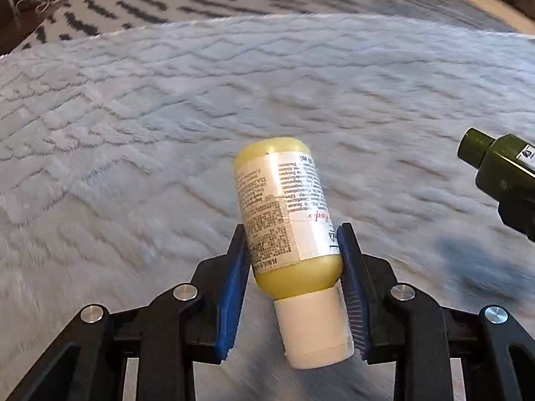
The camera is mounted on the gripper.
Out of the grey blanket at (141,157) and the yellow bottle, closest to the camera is the yellow bottle.
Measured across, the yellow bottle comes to 2.9 centimetres.
